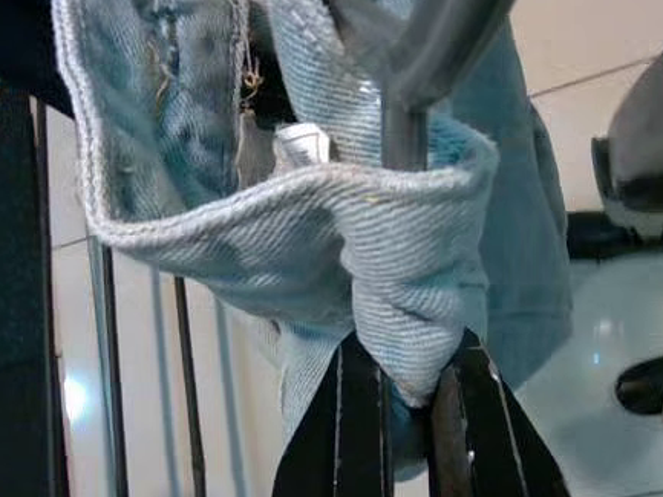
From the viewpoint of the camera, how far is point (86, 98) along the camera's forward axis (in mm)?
94

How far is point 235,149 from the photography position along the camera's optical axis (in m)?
0.121

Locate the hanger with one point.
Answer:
(435, 0)

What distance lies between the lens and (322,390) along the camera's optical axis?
0.083 metres

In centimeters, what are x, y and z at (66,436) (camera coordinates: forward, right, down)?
(93.6, -40.0, 28.5)

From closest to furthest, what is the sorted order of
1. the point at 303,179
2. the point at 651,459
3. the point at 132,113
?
the point at 303,179
the point at 132,113
the point at 651,459

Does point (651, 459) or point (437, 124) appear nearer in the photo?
point (437, 124)

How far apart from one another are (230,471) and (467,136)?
2.910 ft

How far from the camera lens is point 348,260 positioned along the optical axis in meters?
0.080

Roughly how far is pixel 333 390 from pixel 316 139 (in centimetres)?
3.3

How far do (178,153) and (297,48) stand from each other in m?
0.052

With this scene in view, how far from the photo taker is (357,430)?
7.5 cm

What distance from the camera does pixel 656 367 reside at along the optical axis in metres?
0.639

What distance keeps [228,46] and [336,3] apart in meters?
0.051

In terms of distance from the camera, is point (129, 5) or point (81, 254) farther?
point (81, 254)

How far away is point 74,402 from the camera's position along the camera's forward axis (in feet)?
3.085

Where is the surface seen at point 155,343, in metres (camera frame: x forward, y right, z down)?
(0.930, -0.264, 0.143)

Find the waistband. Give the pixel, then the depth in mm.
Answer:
[326,220], 76 mm

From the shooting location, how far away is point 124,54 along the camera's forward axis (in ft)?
0.379
